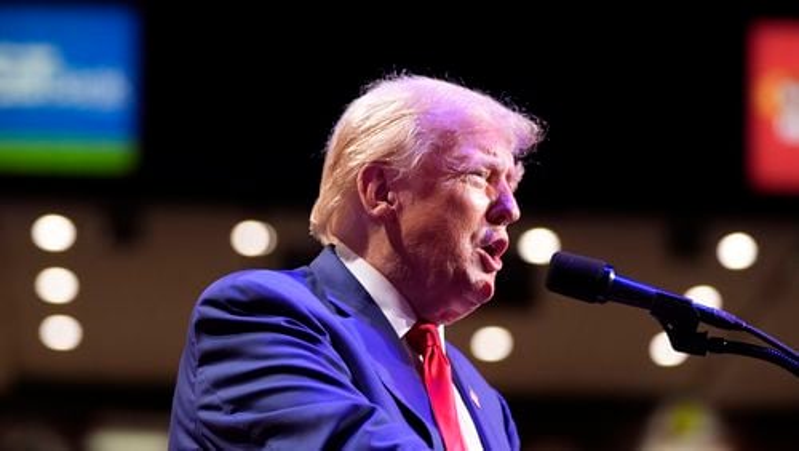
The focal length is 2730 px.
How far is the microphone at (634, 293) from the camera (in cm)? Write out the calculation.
Edges: (548, 271), (744, 321)
True size parallel to the image plane ~ 30.4 cm
Size in pixels = sqrt((744 - 548)**2 + (321 - 271)**2) = 202 px
Depth = focal length * true size / size in pixels = 2730 * 30.4 / 202 = 410.9 cm
